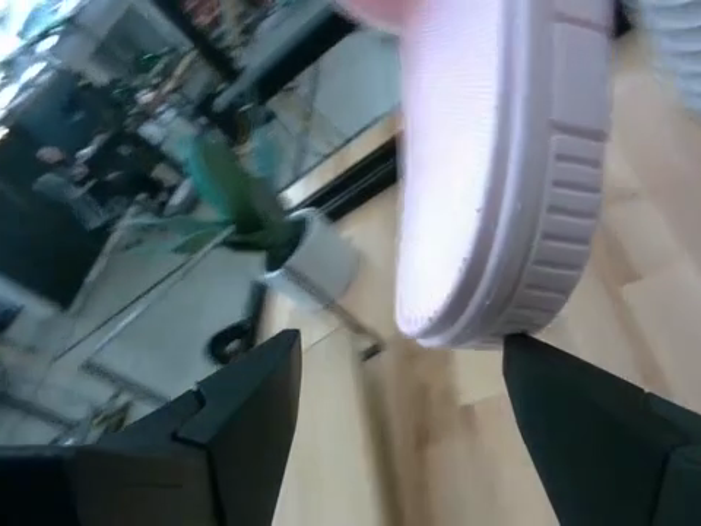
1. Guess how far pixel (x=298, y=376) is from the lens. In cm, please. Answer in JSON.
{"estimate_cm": 9.9}
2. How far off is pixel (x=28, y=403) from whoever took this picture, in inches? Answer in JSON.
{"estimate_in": 112.5}
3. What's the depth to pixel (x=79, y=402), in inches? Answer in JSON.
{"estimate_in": 122.3}
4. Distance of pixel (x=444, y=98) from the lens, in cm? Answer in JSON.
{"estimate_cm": 13.1}
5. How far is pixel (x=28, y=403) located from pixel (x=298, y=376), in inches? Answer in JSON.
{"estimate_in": 136.4}
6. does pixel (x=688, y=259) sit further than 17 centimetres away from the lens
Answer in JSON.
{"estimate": true}
